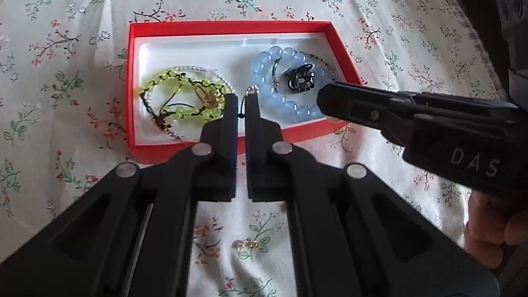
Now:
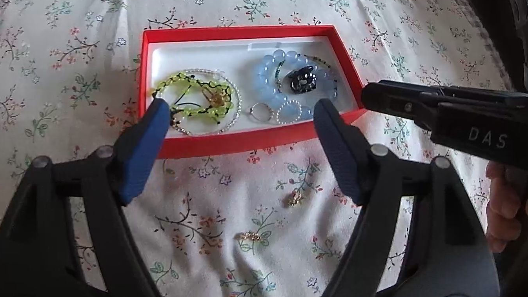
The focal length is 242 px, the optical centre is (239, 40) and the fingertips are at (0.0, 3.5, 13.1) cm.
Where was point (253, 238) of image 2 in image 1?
[251, 246]
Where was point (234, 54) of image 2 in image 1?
[228, 50]
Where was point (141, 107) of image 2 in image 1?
[128, 107]
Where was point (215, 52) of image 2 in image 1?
[207, 48]
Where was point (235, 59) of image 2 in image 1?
[229, 55]
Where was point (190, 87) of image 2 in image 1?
[181, 86]
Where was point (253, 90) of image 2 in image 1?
[249, 89]
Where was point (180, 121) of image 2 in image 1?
[171, 124]
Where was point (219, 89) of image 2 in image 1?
[213, 88]
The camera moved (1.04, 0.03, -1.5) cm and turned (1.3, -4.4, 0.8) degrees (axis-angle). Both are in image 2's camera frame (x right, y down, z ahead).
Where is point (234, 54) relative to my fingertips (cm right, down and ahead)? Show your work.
Match in image 1: (228, 50)
Lens distortion: small
With the camera's turn undone = (228, 50) rotated by (-1.3, 4.4, -0.8) degrees = (247, 56)
Parallax in x = 247 - 234 = 13 px
Pixels from centre = 247 - 239 = 8 px
Depth = (focal length * move right - pixels from centre * move ahead) / parallax = (242 * 1.04 - 8 * (-1.5)) / 13 = (251.68 - (-12)) / 13 = 263.68 / 13 = 20.3 cm
Right of the camera = (x - centre x) * depth / focal length = (234 - 239) * 20.3 / 242 = -0.4 cm
Down from the camera = (y - centre y) * depth / focal length = (54 - 40) * 20.3 / 242 = 1.2 cm
From the fingertips = (right, down, depth) - fingertips = (-0.4, 1.2, 20.3) - (0.0, 3.5, 13.1) = (-0.4, -2.3, 7.2) cm
If I closed now, would that point be between the fingertips? no
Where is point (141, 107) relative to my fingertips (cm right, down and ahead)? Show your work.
Match in image 1: (128, 107)
Lens distortion: too large to triangulate
Estimated depth ≈ 14.9 cm
Right of the camera ≈ -6.6 cm
Down from the camera ≈ 4.5 cm
From the fingertips = (right, down, depth) - fingertips = (-6.6, 4.5, 14.9) - (0.0, 3.5, 13.1) = (-6.6, 1.0, 1.8) cm
If I closed now, would that point be between the fingertips? no
